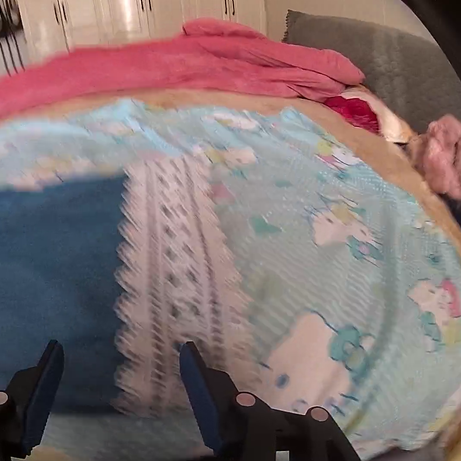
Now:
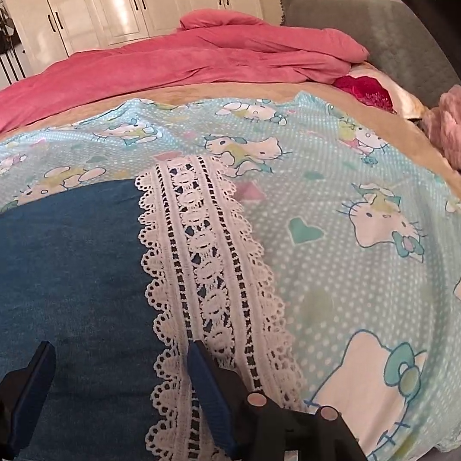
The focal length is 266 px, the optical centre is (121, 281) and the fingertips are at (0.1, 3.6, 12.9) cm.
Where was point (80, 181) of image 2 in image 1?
[69, 170]
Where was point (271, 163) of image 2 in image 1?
[244, 169]
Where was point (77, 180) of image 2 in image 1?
[66, 169]
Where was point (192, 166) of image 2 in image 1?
[174, 166]
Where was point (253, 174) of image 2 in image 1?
[226, 177]
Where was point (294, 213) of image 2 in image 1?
[257, 212]
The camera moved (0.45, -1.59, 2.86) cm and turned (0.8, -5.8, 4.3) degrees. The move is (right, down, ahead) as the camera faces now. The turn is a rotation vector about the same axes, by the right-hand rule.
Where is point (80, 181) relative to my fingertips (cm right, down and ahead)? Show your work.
Same point in image 1: (69, 170)
Lens distortion: too large to triangulate
Estimated depth ~ 27.9 cm
Right of the camera ~ -4.6 cm
Down from the camera ~ -11.2 cm
From the fingertips = (right, down, depth) - fingertips = (-4.6, -11.2, 27.9) - (0.1, 3.6, 12.9) = (-4.7, -14.8, 15.0) cm
Between the fingers? no
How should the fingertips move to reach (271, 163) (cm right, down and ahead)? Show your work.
Same point in image 1: (244, 169)
Lens distortion: too large to triangulate
Estimated depth ~ 21.4 cm
Right of the camera ~ 15.0 cm
Down from the camera ~ -11.7 cm
From the fingertips = (right, down, depth) - fingertips = (15.0, -11.7, 21.4) - (0.1, 3.6, 12.9) = (14.9, -15.3, 8.5) cm
Between the fingers? no
